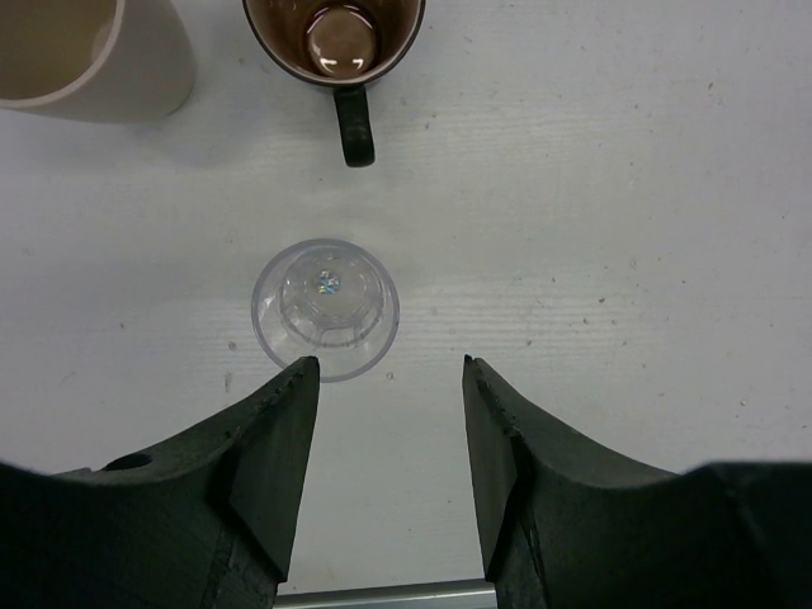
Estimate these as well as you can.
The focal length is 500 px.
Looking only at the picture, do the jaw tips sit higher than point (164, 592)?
Yes.
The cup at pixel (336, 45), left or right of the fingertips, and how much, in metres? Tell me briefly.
Laterally, the cup at pixel (336, 45) lies away from the gripper tips by 0.030 m left.
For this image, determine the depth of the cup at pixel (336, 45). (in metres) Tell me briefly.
The cup at pixel (336, 45) appears at a camera distance of 0.252 m.
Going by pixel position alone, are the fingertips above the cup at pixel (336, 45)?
No.
